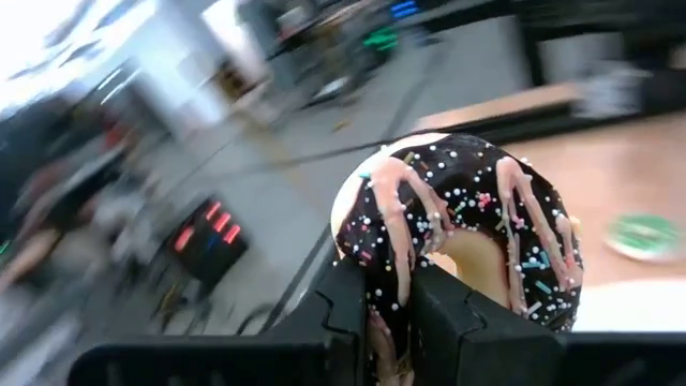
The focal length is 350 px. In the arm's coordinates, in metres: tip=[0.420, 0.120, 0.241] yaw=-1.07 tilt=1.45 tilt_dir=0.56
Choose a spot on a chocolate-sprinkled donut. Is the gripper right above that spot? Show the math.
Chocolate-sprinkled donut: at (459, 228)
Going straight down, the gripper lands at: (377, 257)
Gap right in the image ~ 0.026 m
Gap up in the image ~ -0.006 m (as if seen from straight overhead; perspective puts the point's pixel above the landing spot)
Image right, in the arm's axes = (cos(yaw), sin(yaw)) = (cos(-1.07), sin(-1.07)) = (0.480, -0.877)
Image up, in the arm's axes = (-sin(yaw), cos(yaw)) = (0.877, 0.480)
Move = gap right * image right + gap up * image up = 0.026 * (0.480, -0.877) + (-0.006) * (0.877, 0.480) = (0.007, -0.026) m
New position = tip + move = (0.420, 0.120) + (0.007, -0.026) = (0.427, 0.094) m
Distance to move = sqrt(0.007**2 + (-0.026)**2) = 0.027 m
Lined up (within 0.02 m)? 0.027 >= 0.02, so no
